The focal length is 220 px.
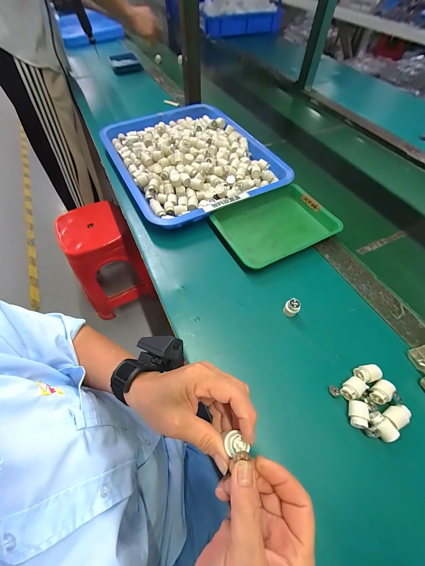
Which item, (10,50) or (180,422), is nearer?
(180,422)

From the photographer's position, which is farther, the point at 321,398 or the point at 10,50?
the point at 10,50

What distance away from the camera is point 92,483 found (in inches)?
7.60

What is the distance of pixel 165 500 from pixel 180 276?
0.366 m

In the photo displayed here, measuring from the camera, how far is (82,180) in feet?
3.904

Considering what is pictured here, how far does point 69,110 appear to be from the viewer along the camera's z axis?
926 mm

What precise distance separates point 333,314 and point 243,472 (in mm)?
271

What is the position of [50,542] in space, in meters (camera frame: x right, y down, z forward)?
(-0.117, 0.188, 0.147)

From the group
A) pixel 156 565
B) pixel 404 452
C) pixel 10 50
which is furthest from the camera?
pixel 10 50

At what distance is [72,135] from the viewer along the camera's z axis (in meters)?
1.003

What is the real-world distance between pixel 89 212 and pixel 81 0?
0.694 metres

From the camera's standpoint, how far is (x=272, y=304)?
359 mm

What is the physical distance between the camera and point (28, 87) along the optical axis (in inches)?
33.00

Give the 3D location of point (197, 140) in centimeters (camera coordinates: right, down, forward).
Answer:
(-3.7, -34.2, 54.8)

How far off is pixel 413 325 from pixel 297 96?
3.067 feet

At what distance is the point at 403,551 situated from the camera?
216mm

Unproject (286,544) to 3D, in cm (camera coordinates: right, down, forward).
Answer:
(5.3, 18.9, 15.0)

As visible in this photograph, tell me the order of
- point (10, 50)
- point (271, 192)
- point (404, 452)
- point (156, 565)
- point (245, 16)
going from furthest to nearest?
point (245, 16)
point (10, 50)
point (271, 192)
point (156, 565)
point (404, 452)

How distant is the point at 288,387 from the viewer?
0.295 meters

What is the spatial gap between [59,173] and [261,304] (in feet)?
4.248

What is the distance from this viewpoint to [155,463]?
33.0 centimetres

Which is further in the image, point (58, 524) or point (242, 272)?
point (242, 272)

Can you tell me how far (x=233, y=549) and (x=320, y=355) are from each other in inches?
9.42
